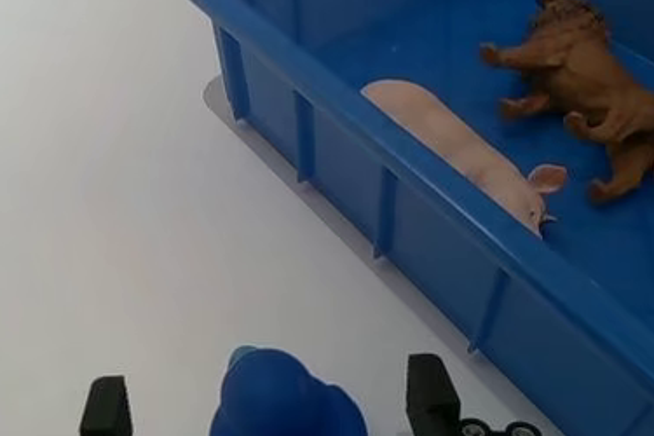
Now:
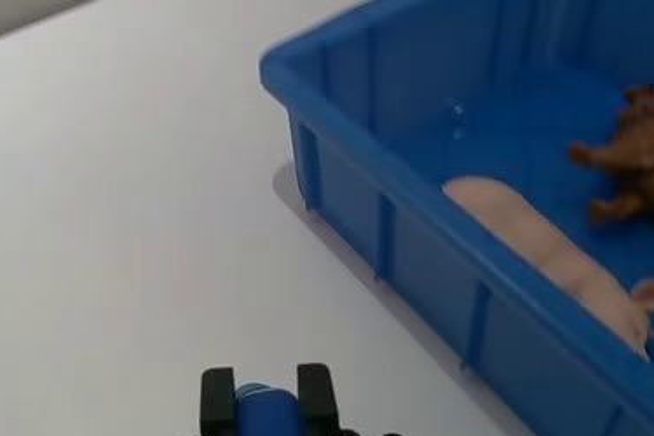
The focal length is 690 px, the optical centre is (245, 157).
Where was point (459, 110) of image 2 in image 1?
[384, 18]
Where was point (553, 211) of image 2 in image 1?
[469, 112]
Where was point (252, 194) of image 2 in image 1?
[183, 106]
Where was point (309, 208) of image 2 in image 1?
[237, 117]
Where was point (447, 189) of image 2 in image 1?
[364, 90]
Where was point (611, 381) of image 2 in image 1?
[490, 244]
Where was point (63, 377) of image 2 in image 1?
[1, 283]
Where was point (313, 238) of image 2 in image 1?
[241, 145]
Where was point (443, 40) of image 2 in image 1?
out of view
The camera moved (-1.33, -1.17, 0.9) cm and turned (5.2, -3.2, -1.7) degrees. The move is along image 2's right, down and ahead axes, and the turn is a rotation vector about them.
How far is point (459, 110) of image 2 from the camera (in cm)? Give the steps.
Same point in image 1: (384, 18)
Lens distortion: small
With the camera's turn undone = (384, 18) rotated by (-5.2, 3.2, 1.7) degrees = (426, 86)
Disparity in x = 426 - 459 = -33 px
Pixels from centre = 426 - 245 = 181 px
Depth = (focal length * move right - pixels from centre * move ahead) / disparity = (690 * (-1.33) - 181 * 0.9) / (-33) = (-917.7 - 162.9) / (-33) = -1080.6 / (-33) = 32.7 cm
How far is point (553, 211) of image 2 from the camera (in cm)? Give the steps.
Same point in image 1: (469, 112)
Lens distortion: small
With the camera's turn undone = (469, 112) rotated by (-5.2, 3.2, 1.7) degrees = (512, 182)
Disparity in x = 512 - 553 = -41 px
Pixels from centre = 512 - 245 = 267 px
Depth = (focal length * move right - pixels from centre * move ahead) / disparity = (690 * (-1.33) - 267 * 0.9) / (-41) = (-917.7 - 240.3) / (-41) = -1158 / (-41) = 28.2 cm
